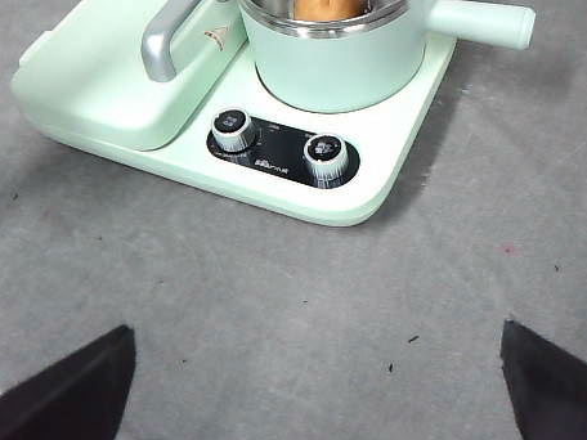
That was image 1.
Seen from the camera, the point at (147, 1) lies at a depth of 0.55 meters.
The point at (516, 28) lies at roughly 0.42 meters from the camera.
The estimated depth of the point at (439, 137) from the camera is 0.52 meters.
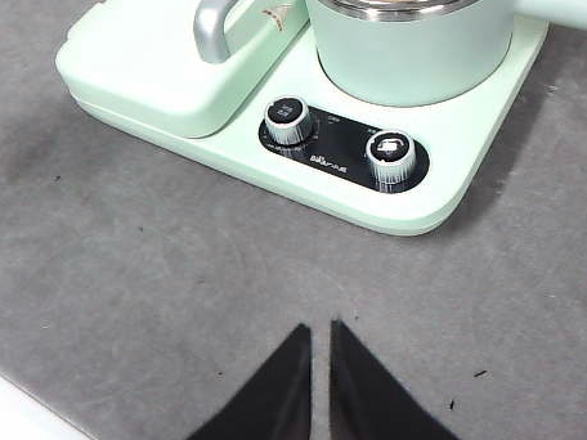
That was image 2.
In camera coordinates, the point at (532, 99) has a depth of 0.47 meters.
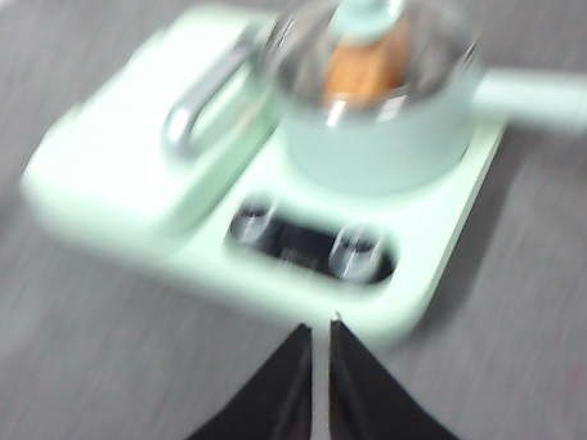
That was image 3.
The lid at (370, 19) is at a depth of 0.39 meters.
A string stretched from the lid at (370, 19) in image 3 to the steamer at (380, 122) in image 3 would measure 0.08 meters.
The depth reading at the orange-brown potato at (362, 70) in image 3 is 0.41 meters.
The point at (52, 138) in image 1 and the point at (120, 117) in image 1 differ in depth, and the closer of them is the point at (120, 117) in image 1.
